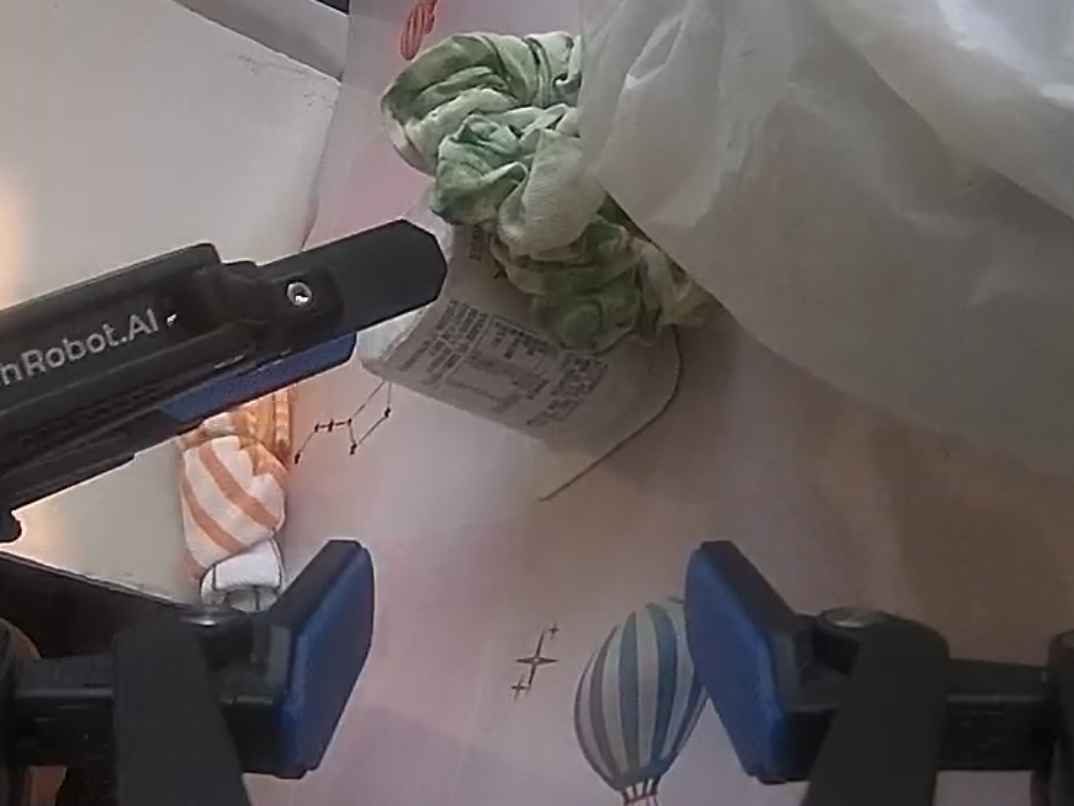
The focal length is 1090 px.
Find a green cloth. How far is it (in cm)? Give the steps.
Location: (506, 150)
Edge pixels: (456, 35), (617, 344)
Size in the image = √((617 − 456)² + (344 − 35)²) = 348 px
Real size ≈ 8.3 cm
Depth = focal length × real size ÷ size in the image = 1090 × 8.3 ÷ 348 = 26.0 cm
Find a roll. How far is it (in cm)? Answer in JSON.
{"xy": [506, 362], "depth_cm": 25.1}
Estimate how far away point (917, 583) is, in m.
0.183
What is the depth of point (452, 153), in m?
0.243
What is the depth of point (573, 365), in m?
0.253
